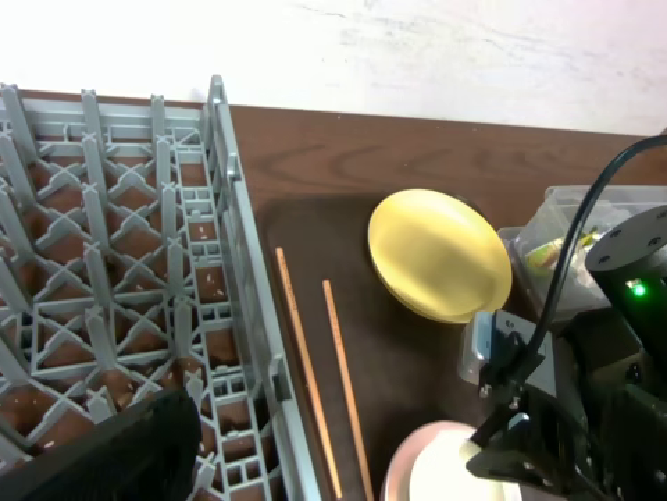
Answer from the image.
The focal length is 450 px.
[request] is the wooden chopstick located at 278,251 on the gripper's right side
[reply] no
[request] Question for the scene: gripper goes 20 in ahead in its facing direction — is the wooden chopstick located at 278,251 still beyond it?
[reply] no
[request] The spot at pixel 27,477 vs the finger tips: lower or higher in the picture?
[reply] lower
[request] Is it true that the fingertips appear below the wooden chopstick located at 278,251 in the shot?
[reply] yes
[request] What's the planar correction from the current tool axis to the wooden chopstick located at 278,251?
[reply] left 4.7 in; down 5.2 in
